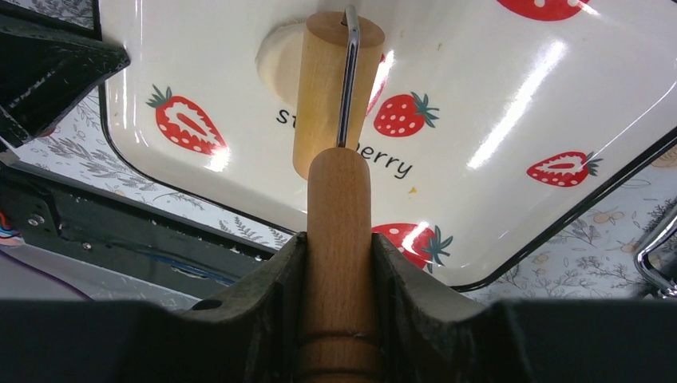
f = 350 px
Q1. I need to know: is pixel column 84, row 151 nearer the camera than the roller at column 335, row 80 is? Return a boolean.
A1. False

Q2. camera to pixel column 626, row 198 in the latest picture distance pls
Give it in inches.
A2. 9.9

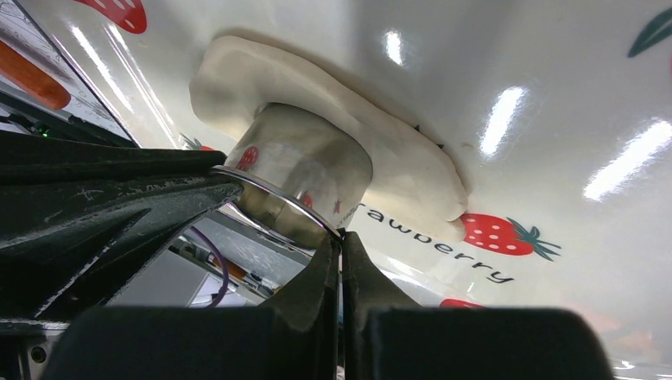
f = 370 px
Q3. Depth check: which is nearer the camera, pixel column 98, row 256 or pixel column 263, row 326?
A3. pixel column 263, row 326

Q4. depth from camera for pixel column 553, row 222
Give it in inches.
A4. 4.8

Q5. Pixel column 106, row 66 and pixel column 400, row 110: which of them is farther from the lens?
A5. pixel column 106, row 66

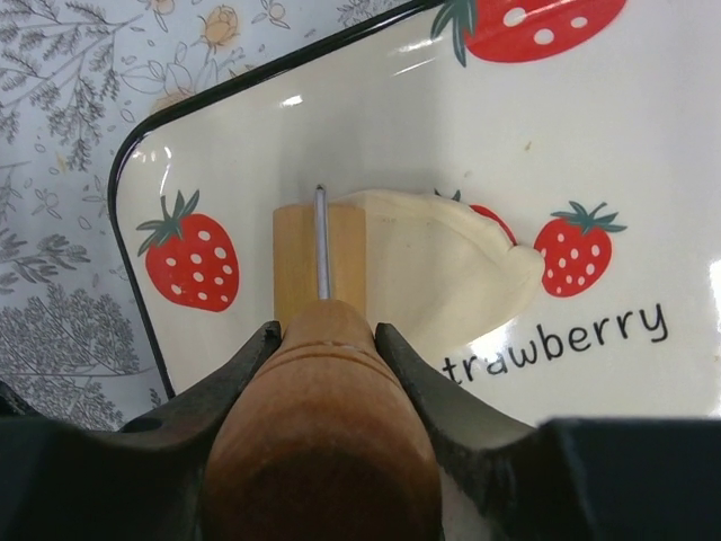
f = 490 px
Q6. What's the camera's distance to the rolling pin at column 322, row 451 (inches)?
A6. 2.7

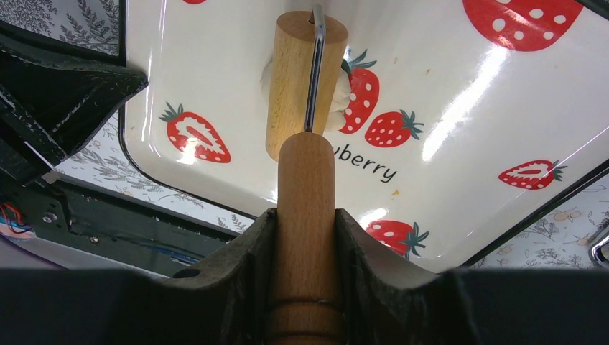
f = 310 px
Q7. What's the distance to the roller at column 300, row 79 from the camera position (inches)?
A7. 6.7

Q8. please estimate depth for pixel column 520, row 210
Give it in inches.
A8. 10.7

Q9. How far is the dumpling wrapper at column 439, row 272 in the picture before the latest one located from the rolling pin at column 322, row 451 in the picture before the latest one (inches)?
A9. 6.5

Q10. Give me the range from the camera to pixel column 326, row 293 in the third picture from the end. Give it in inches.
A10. 3.3

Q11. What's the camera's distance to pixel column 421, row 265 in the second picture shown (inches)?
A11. 8.9

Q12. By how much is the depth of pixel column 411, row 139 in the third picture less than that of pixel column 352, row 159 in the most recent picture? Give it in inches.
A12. 1.4

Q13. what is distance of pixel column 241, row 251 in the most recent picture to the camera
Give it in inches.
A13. 3.5

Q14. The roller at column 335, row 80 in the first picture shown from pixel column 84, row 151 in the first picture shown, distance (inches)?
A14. 10.4

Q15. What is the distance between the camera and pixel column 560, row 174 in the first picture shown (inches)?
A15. 9.6

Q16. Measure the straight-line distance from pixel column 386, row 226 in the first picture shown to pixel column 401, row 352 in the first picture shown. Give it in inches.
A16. 8.6

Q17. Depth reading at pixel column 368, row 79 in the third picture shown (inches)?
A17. 9.0

